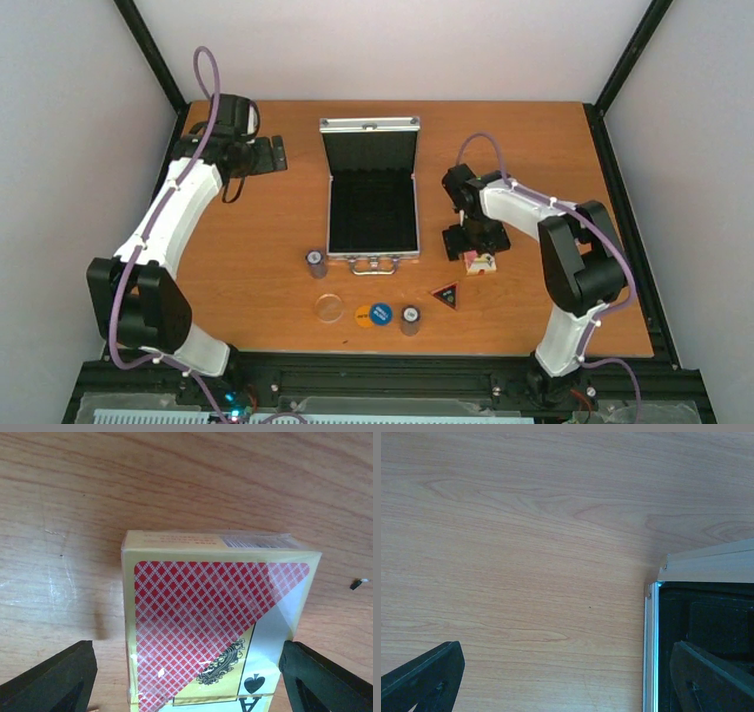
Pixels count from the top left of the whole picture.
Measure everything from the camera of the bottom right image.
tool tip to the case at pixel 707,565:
164 mm.
